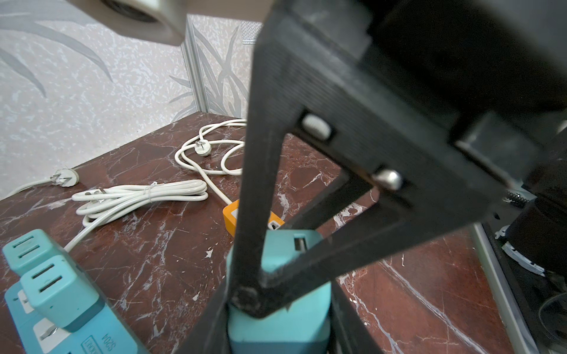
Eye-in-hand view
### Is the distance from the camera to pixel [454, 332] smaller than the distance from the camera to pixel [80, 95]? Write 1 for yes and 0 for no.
1

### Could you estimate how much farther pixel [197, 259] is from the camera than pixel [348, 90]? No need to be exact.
210 millimetres

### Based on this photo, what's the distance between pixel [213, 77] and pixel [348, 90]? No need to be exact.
738 millimetres

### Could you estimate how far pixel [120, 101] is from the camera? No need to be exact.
510 millimetres

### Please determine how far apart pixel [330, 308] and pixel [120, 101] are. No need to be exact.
653 millimetres

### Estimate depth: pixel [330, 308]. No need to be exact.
79 millimetres

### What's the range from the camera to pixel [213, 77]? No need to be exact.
670 millimetres

